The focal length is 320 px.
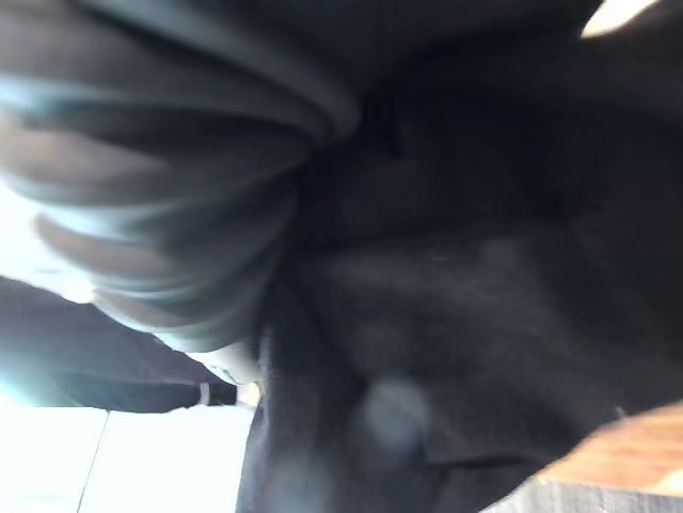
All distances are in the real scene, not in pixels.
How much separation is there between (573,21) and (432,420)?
9.9 cm

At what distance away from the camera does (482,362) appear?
7.5 centimetres

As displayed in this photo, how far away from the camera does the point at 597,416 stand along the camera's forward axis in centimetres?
7.0

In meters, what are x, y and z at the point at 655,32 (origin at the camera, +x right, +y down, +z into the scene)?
(0.078, -0.057, 0.074)

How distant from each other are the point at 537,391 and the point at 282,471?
0.059 metres

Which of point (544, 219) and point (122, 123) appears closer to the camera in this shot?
point (122, 123)

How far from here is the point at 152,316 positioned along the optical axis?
7.3cm

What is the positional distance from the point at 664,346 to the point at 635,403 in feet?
0.045

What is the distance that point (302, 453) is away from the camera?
0.229 feet

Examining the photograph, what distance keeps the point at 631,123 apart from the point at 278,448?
0.367 ft

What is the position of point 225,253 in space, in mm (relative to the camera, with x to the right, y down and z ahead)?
(-22, -3, 67)

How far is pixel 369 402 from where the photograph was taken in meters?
0.075

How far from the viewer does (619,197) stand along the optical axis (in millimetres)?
76

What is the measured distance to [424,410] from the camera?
0.073 m

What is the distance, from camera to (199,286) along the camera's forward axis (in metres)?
0.068

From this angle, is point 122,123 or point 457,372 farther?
point 457,372

